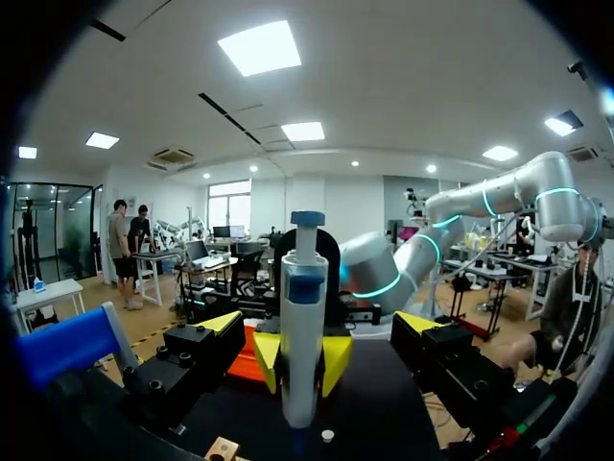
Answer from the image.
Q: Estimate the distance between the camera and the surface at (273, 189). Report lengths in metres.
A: 5.36 m
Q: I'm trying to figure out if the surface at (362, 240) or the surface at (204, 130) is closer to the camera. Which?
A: the surface at (362, 240)
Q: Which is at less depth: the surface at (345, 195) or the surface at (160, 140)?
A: the surface at (160, 140)
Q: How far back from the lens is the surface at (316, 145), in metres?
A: 3.50 m
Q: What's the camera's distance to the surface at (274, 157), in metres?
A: 3.80 m
